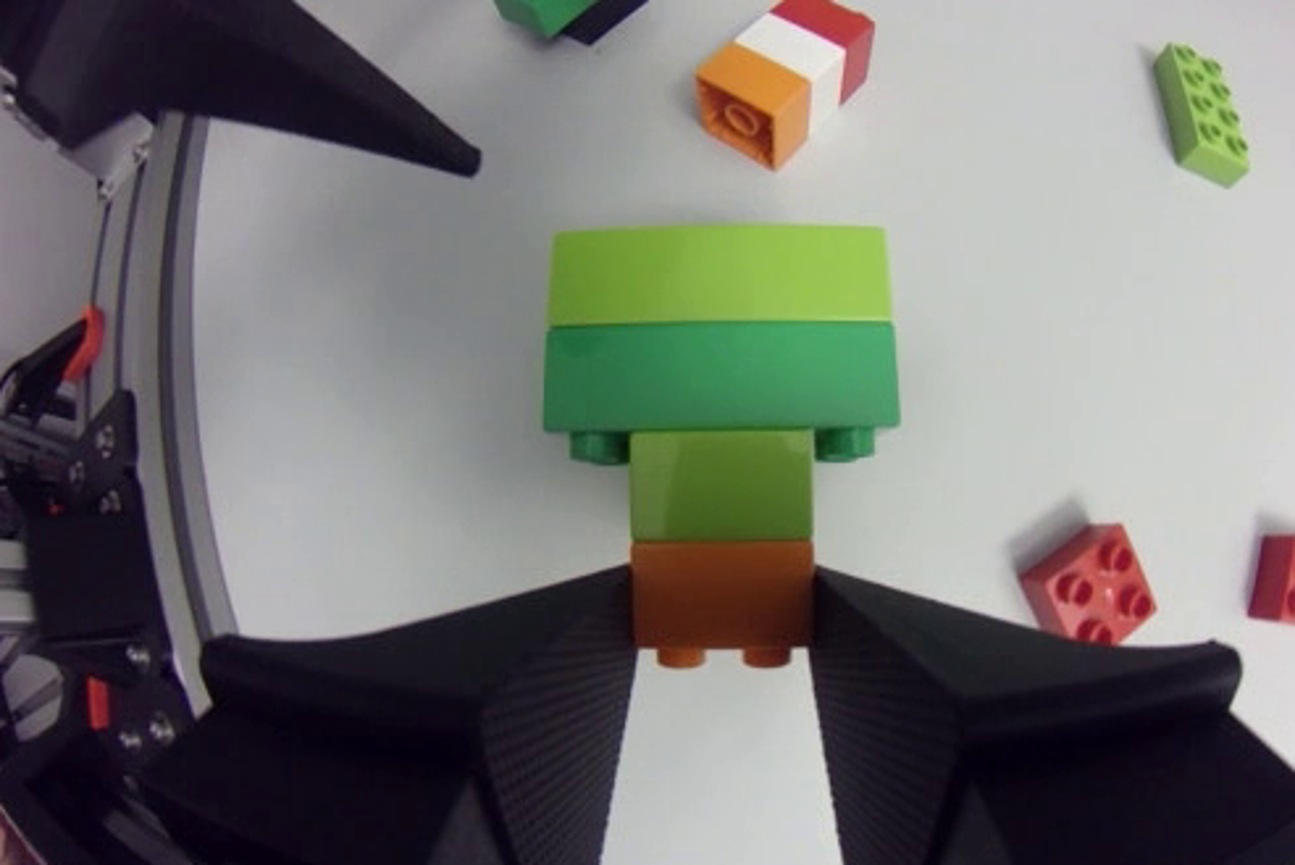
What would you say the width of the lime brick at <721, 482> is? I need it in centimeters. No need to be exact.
2cm.

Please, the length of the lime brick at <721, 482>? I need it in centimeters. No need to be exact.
3cm.

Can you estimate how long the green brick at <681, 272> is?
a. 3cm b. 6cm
b

